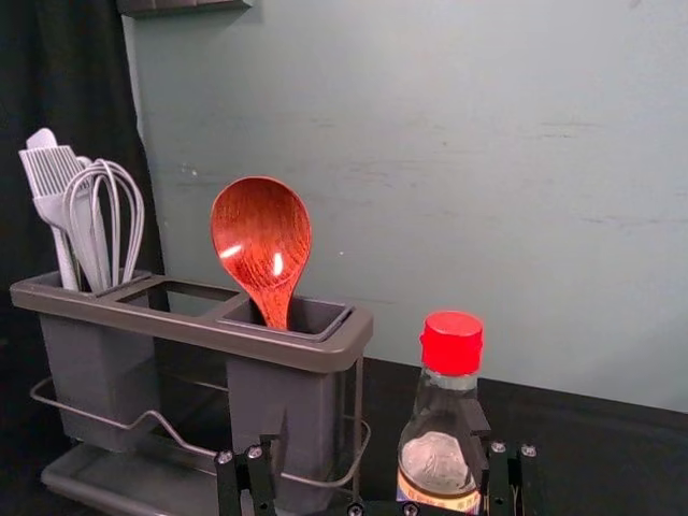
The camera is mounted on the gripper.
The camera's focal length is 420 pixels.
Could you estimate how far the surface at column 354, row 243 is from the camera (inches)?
31.7 in
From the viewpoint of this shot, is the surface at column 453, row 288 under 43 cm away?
nope
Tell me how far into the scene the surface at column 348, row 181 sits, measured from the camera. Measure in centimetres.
77.5 cm
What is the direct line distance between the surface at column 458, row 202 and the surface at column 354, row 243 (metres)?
0.205 m
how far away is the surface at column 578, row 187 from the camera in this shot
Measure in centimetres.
66.4 cm
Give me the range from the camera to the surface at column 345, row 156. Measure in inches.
30.1 in
